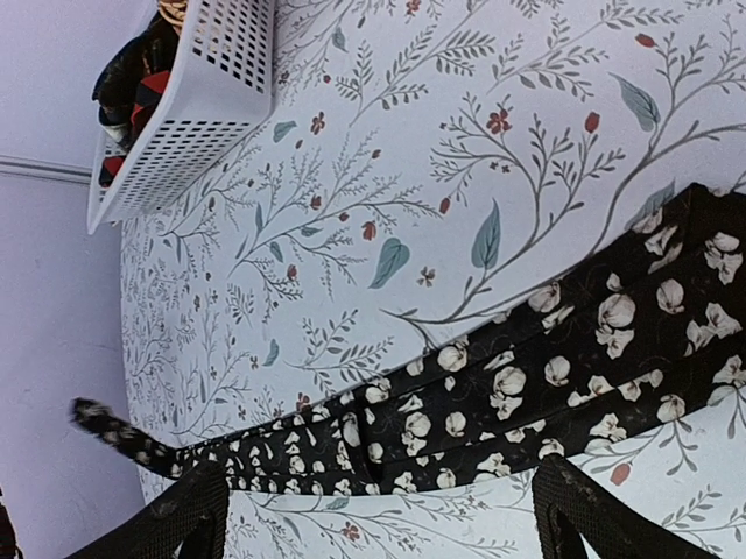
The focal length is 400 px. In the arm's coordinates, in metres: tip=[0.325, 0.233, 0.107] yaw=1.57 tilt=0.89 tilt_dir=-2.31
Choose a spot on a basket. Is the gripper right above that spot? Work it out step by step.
Basket: at (216, 99)
Going straight down, the gripper lands at: (516, 412)
Gap right in the picture ≈ -0.178 m
Gap up in the picture ≈ 0.204 m
Picture right, in the arm's axes = (cos(yaw), sin(yaw)) = (cos(1.57), sin(1.57)) = (0.001, 1.000)
Picture up, in the arm's axes = (-sin(yaw), cos(yaw)) = (-1.000, 0.001)
Move = gap right × picture right + gap up × picture up = -0.178 × (0.001, 1.000) + 0.204 × (-1.000, 0.001) = (-0.204, -0.178) m
Goal = tip + move = (0.325, 0.233) + (-0.204, -0.178) = (0.121, 0.055) m
Distance to move = √((-0.204)² + (-0.178)²) = 0.271 m
Lined up (within 0.02 m)? 0.271 ≥ 0.02, so no
